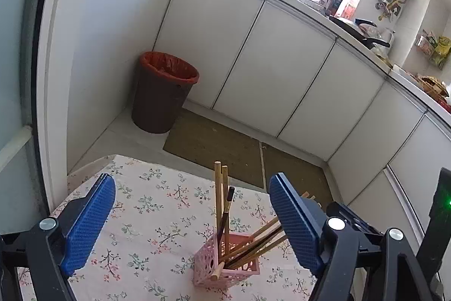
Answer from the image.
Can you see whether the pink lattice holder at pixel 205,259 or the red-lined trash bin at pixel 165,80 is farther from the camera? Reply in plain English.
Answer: The farther one is the red-lined trash bin.
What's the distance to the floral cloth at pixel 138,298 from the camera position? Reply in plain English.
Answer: It's 27.3 centimeters away.
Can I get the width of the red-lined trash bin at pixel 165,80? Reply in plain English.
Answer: Somewhere near 21.1 centimeters.
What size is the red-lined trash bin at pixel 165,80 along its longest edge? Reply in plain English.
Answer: It's 36.0 centimeters long.
